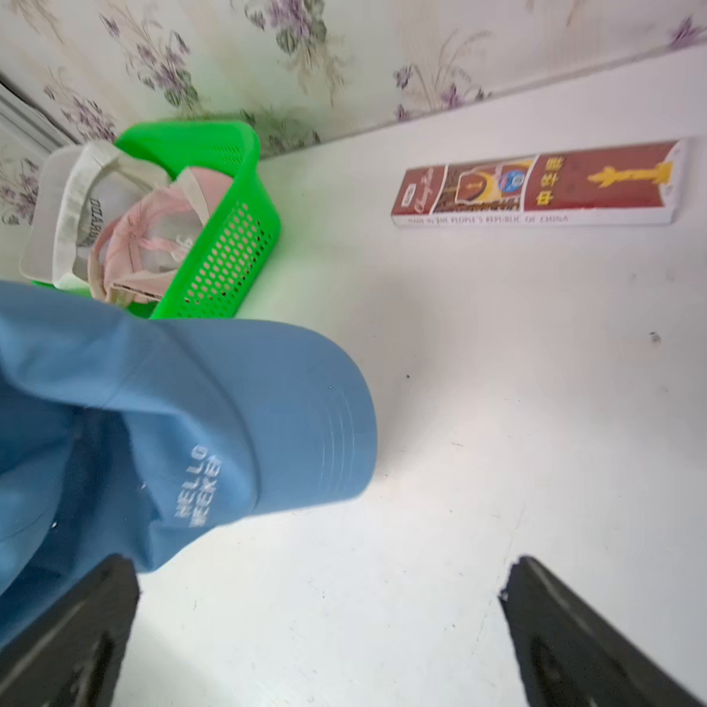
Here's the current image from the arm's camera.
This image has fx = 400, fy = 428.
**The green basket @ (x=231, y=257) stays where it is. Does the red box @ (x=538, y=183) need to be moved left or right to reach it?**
left

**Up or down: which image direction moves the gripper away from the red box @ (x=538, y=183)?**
down

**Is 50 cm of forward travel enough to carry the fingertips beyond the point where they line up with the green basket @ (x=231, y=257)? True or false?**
True

